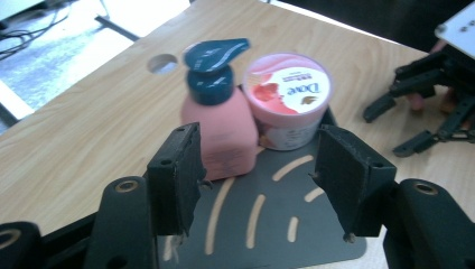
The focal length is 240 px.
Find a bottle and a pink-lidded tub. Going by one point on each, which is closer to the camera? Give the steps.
Bottle: pixel (215, 104), depth ≈ 19.1 cm
Pink-lidded tub: pixel (287, 83), depth ≈ 25.8 cm
Depths: 19.1 < 25.8
Closer: bottle
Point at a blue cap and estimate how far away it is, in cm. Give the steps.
Position in the image: (210, 55)
Opposite edges: (216, 40), (221, 103)
Span in pixels = √((221 − 216)² + (103 − 40)²) = 63 px
Physical span ≈ 4.6 cm
Distance = focal length × physical span / span in pixels = 240 × 4.6 / 63 = 17.5 cm
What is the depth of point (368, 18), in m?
1.142
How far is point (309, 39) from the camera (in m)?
0.415
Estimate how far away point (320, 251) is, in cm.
23.0
